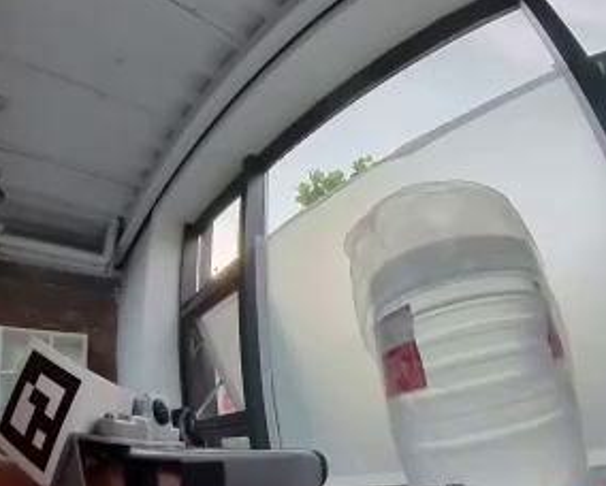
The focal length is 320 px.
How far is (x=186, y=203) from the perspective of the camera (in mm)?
2496

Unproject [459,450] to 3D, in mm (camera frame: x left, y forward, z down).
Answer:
(-143, 251, 206)

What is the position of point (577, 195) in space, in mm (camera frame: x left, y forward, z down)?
(-707, 684, -179)

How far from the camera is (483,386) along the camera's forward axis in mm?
261

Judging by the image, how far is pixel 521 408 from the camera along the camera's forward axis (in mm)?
234

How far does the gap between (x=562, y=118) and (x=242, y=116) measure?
5.024 ft

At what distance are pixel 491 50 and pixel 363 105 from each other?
63.2 cm

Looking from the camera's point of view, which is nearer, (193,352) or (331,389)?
(331,389)

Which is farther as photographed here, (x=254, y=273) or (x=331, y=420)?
(x=254, y=273)

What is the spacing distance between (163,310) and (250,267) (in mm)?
961

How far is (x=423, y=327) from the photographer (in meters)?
0.325

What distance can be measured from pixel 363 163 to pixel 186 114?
131.0 cm

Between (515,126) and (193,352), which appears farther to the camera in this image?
(193,352)

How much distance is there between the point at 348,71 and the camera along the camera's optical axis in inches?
63.34

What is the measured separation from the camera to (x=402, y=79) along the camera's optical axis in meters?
1.428

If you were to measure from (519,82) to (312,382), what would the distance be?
1.404 m

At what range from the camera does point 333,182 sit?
5.080ft

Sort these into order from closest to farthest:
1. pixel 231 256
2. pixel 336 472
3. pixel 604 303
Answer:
pixel 604 303, pixel 336 472, pixel 231 256

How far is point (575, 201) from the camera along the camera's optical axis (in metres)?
0.683

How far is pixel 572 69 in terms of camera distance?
0.739 metres

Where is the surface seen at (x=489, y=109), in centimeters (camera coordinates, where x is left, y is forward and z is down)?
(-59.1, 100.4, -49.9)

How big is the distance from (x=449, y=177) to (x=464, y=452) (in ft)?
3.180

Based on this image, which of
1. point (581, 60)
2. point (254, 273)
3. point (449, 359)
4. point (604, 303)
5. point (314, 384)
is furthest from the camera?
point (254, 273)
